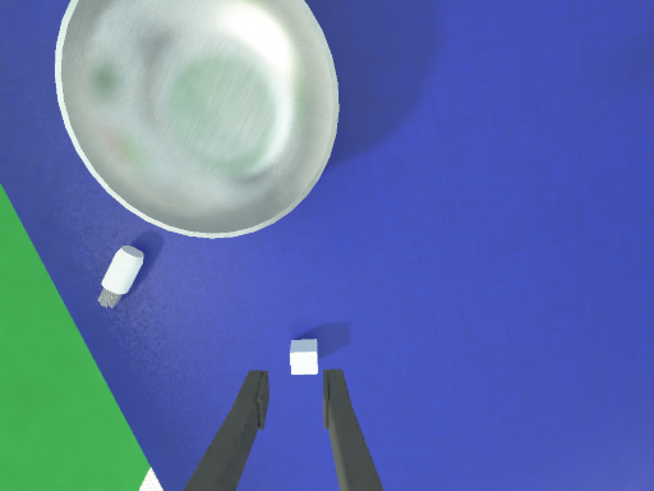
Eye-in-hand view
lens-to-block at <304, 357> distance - 25.6 cm.
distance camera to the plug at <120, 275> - 23.6 cm.
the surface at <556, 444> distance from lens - 31.5 cm.
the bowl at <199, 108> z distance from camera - 21.3 cm.
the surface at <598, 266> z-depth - 26.0 cm.
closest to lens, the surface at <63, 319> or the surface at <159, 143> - The surface at <159, 143>.
